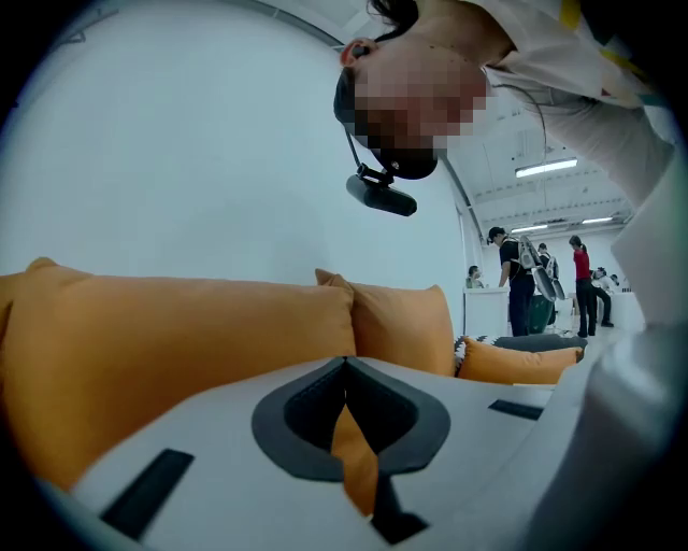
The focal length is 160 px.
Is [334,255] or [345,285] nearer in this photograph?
[345,285]

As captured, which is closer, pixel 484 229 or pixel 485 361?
pixel 485 361

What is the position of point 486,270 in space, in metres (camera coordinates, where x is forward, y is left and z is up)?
(3.749, -4.015, 0.141)

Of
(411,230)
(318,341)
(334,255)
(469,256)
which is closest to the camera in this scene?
(318,341)

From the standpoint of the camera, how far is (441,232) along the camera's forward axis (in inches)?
46.56

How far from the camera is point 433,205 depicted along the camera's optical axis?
45.89 inches

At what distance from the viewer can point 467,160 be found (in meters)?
1.828

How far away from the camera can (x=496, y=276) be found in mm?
3534

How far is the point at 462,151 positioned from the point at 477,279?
6.963 feet

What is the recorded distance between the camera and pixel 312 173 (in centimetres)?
42.9

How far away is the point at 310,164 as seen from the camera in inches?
16.79

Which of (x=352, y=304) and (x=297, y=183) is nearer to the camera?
(x=352, y=304)

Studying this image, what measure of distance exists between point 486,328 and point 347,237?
189.2 cm

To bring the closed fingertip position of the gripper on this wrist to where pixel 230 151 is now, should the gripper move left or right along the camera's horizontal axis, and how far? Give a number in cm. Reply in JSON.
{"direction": "left", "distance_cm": 27.2}

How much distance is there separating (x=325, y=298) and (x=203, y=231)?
271 mm

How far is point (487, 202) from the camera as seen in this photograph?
2.498 meters

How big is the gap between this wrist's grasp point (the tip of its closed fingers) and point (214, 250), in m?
0.318

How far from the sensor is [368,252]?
554 millimetres

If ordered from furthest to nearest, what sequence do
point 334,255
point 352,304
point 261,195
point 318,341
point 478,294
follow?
point 478,294
point 334,255
point 261,195
point 352,304
point 318,341

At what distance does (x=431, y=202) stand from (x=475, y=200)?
8.740ft

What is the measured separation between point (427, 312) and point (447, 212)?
1.564 meters

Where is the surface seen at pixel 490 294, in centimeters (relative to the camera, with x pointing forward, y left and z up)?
(134.2, -150.9, -19.4)

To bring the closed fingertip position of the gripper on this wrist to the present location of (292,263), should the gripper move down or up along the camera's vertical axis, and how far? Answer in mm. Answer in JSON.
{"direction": "up", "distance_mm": 83}

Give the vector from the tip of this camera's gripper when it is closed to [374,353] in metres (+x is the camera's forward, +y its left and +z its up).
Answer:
(0.136, -0.040, -0.073)

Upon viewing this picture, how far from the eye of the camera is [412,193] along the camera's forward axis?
35.85 inches

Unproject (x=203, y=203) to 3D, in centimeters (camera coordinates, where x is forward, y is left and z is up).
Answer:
(24.2, 27.5, 14.0)

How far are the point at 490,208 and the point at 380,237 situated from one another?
399.1 cm
